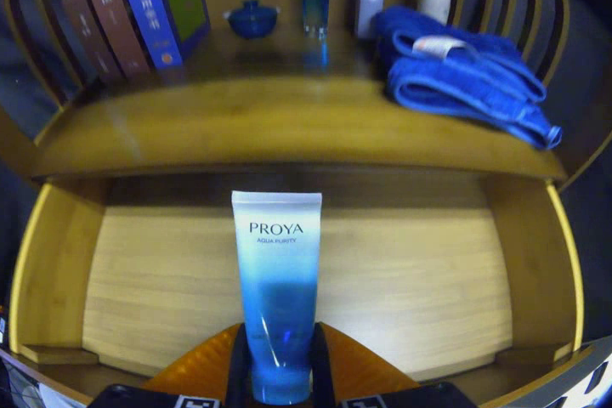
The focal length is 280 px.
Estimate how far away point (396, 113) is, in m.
0.204
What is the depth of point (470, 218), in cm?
28.0
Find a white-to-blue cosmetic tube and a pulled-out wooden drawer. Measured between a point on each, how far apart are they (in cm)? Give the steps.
White-to-blue cosmetic tube: pixel (277, 276), depth ≈ 12.8 cm
Pulled-out wooden drawer: pixel (157, 285), depth ≈ 27.3 cm
Offset in the image plane ≈ 14.2 cm
Depth offset = 27.3 - 12.8 = 14.5 cm
Total distance = sqrt(offset in the image plane^2 + depth offset^2) = sqrt(14.2^2 + 14.5^2) = 20.3 cm
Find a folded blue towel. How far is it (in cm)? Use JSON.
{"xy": [463, 76], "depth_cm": 16.0}
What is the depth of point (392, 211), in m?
0.291
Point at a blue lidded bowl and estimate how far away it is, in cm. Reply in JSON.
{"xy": [252, 19], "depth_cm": 25.7}
